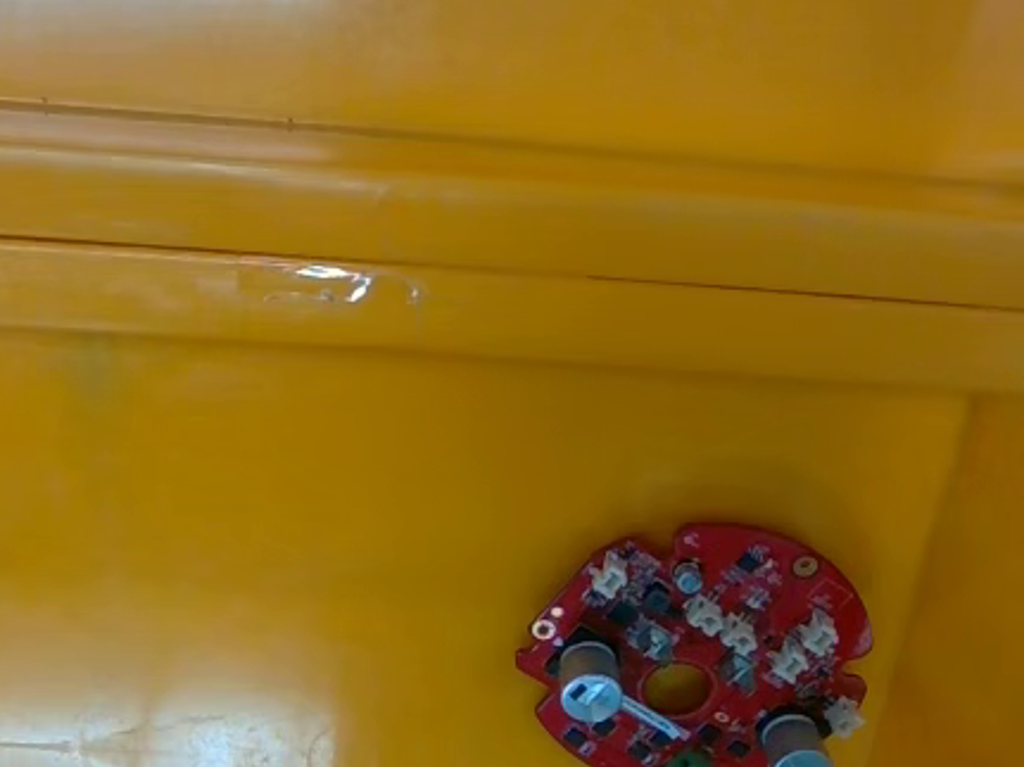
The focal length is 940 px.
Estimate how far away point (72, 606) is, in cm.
25.0
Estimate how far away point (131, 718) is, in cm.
26.4
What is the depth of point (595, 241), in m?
0.157
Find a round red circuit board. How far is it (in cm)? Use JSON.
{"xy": [756, 625], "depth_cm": 24.4}
